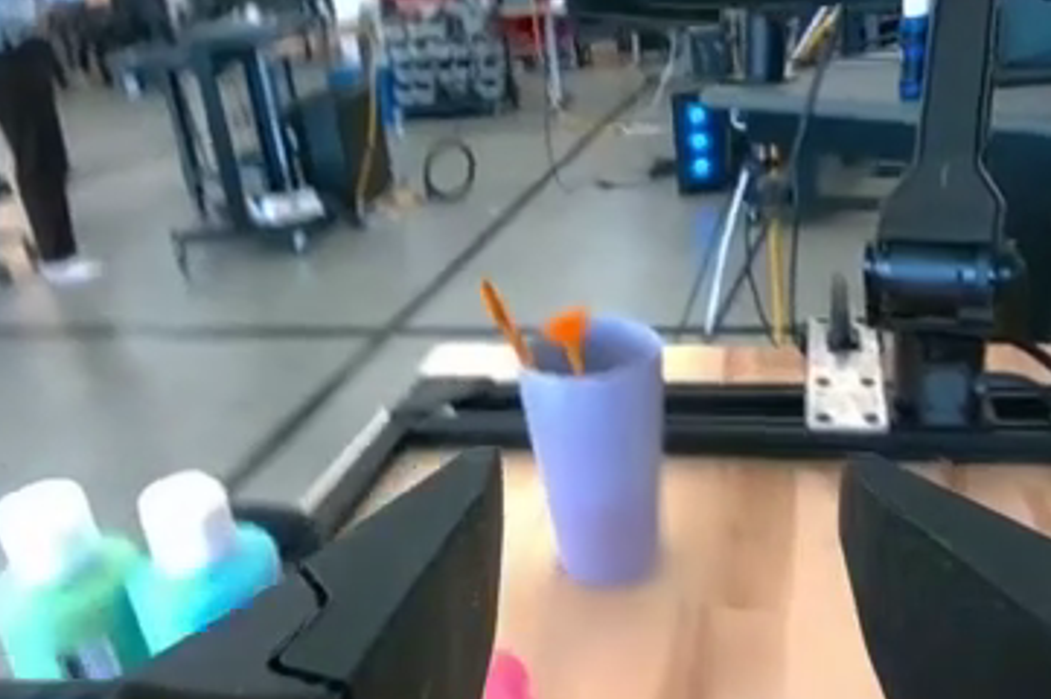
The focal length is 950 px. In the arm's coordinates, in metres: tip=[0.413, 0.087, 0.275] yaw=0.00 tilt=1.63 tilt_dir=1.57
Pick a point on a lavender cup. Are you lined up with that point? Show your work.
Lavender cup: at (595, 441)
Spot straight below the gripper: below the image
Offset right in the image ≈ -0.021 m
Offset up in the image ≈ 0.338 m
Image right, in the arm's axes = (cos(yaw), sin(yaw)) = (cos(0.00), sin(0.00)) = (1.000, 0.000)
Image up, in the arm's axes = (-sin(yaw), cos(yaw)) = (0.000, 1.000)
Move = offset right * image right + offset up * image up = -0.021 * (1.000, 0.000) + 0.338 * (0.000, 1.000) = (-0.021, 0.338) m
Goal = tip + move = (0.413, 0.087) + (-0.021, 0.338) = (0.392, 0.425) m
Distance to move = sqrt((-0.021)^2 + 0.338^2) = 0.339 m
Lined up (within 0.02 m)? 0.339 >= 0.02, so no
